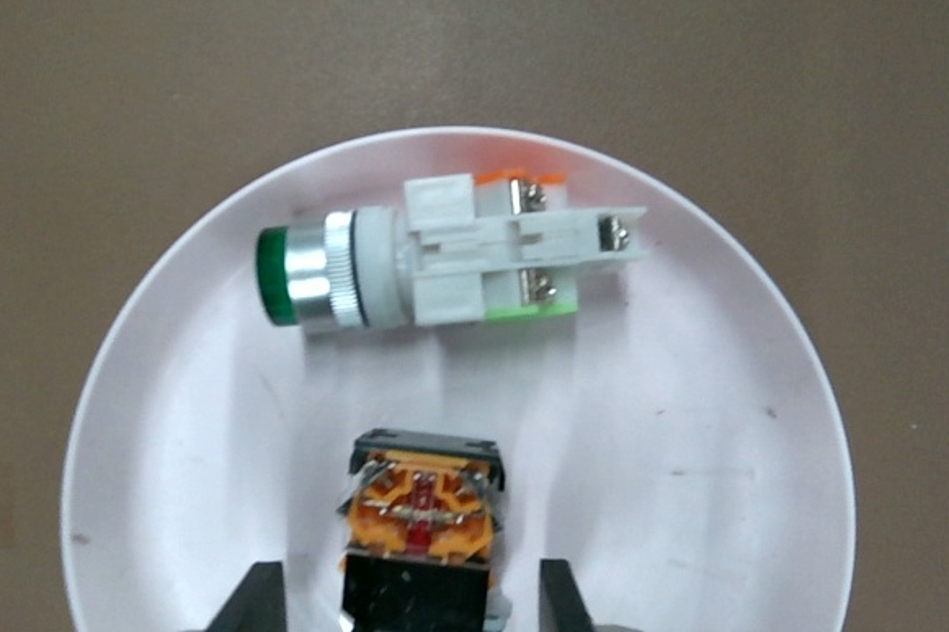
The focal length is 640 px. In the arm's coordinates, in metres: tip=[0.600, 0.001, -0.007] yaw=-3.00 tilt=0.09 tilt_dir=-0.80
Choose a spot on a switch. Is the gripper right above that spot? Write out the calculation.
Switch: at (423, 523)
Spot straight below the gripper: (413, 589)
Error right in the picture ≈ 0.005 m
Error up in the picture ≈ 0.023 m
Picture right, in the arm's axes = (cos(yaw), sin(yaw)) = (cos(-3.00), sin(-3.00)) = (-0.990, -0.141)
Picture up, in the arm's axes = (-sin(yaw), cos(yaw)) = (0.141, -0.990)
Move = error right × picture right + error up × picture up = 0.005 × (-0.990, -0.141) + 0.023 × (0.141, -0.990) = (-0.002, -0.023) m
Target = tip + move = (0.600, 0.001) + (-0.002, -0.023) = (0.598, -0.022) m
Length of the move = √((-0.002)² + (-0.023)²) = 0.023 m
Lined up (within 0.02 m)? 0.023 ≥ 0.02, so no
